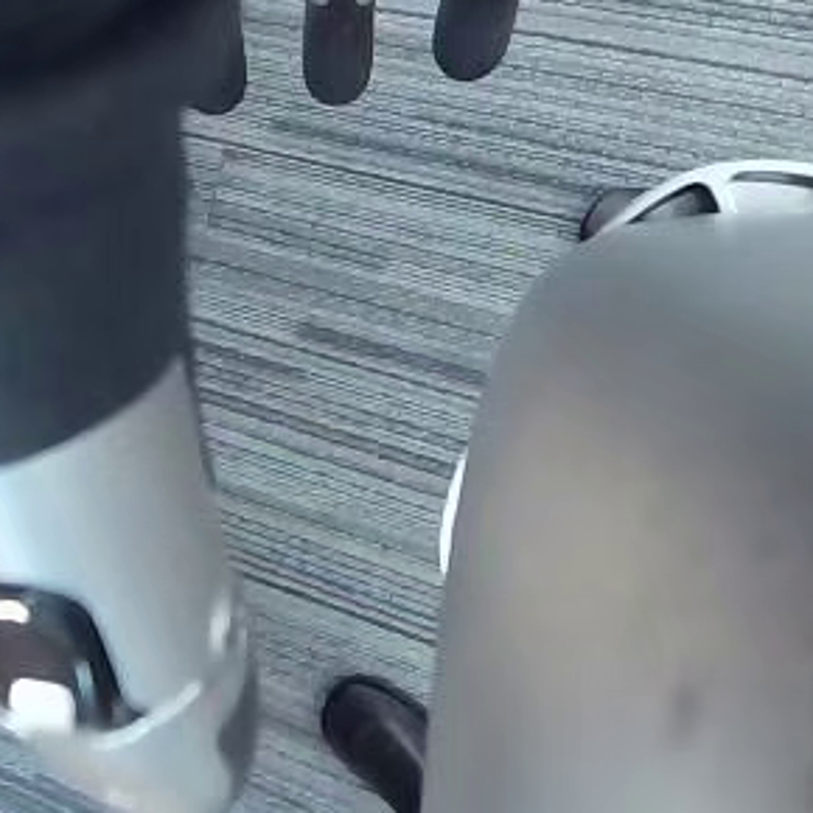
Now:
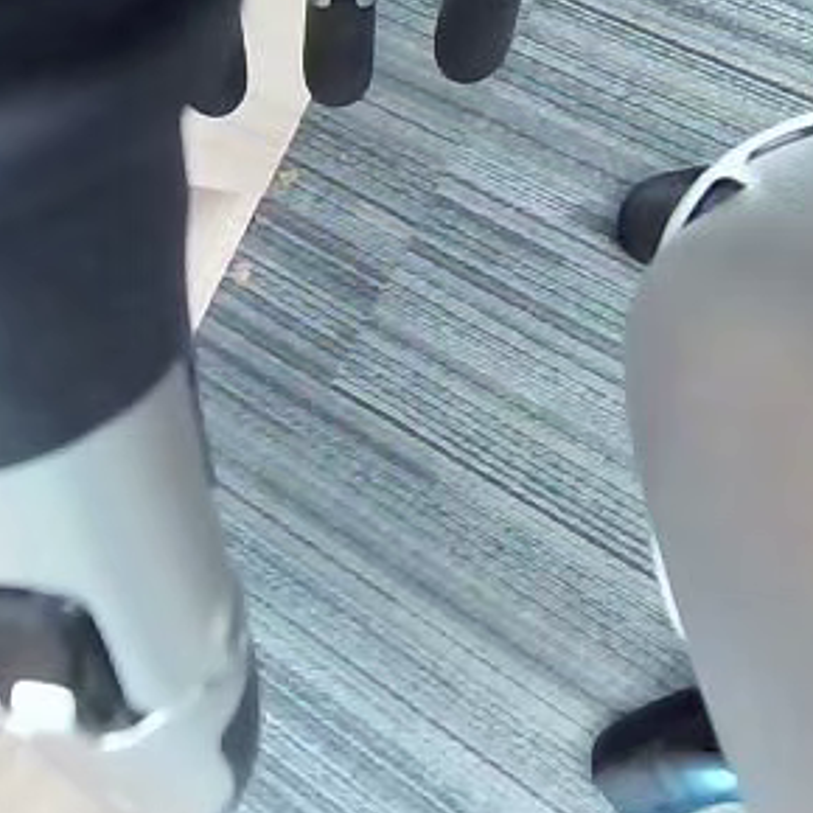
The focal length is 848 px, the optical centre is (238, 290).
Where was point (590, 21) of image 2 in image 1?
[267, 161]
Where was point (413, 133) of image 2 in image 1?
hidden
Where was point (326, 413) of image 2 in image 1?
hidden
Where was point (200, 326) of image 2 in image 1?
hidden
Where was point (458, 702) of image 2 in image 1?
out of view
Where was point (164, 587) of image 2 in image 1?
on the gripper
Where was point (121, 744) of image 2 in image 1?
on the gripper
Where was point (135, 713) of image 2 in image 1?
on the gripper
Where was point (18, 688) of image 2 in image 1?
on the gripper
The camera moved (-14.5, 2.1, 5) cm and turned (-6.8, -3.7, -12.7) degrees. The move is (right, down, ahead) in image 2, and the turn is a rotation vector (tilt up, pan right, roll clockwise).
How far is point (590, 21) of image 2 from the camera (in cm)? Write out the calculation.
Match in image 1: (267, 161)
Lens distortion: small
Corrected for the turn = (267, 161) rotated by (6.8, 3.7, 12.7) degrees = (363, 72)
Disparity in x = 363 - 590 = -227 px
Pixels from centre = 363 - 238 = 125 px
Depth = (focal length * move right - pixels from centre * move ahead) / disparity = (848 * (-14.5) - 125 * 5) / (-227) = (-12296 - 625) / (-227) = -12921 / (-227) = 56.9 cm
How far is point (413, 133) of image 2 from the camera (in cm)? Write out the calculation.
Match in image 1: hidden, so can't triangulate
Depth ~ 61.5 cm
